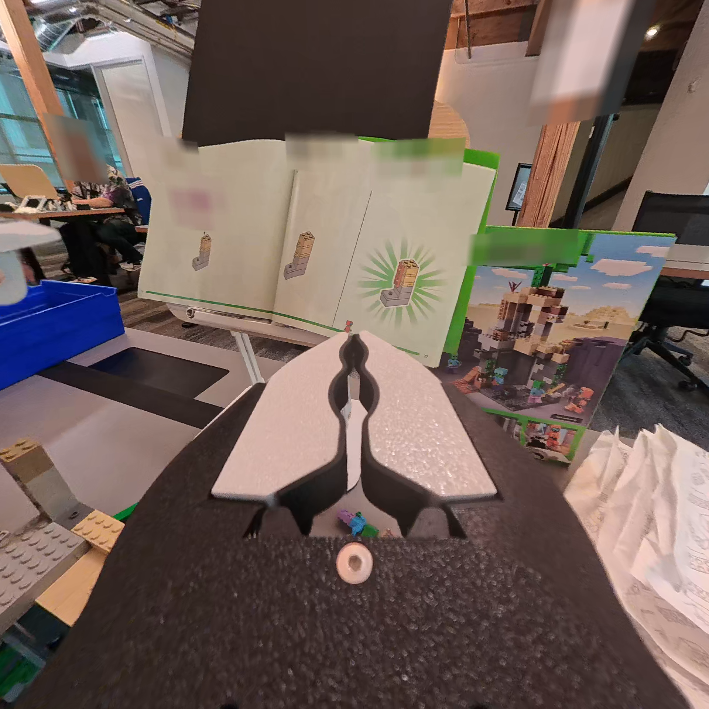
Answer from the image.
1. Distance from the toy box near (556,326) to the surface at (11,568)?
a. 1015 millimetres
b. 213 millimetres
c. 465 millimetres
c
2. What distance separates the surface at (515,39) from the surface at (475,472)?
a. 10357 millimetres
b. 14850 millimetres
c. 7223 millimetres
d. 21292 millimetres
c
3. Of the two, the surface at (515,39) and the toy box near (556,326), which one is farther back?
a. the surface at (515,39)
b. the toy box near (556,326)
a
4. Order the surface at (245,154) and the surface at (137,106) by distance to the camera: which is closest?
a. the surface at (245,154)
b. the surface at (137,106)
a
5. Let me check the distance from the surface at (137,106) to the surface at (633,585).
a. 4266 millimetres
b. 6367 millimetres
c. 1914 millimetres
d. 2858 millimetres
b
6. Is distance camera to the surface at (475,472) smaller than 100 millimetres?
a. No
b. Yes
b
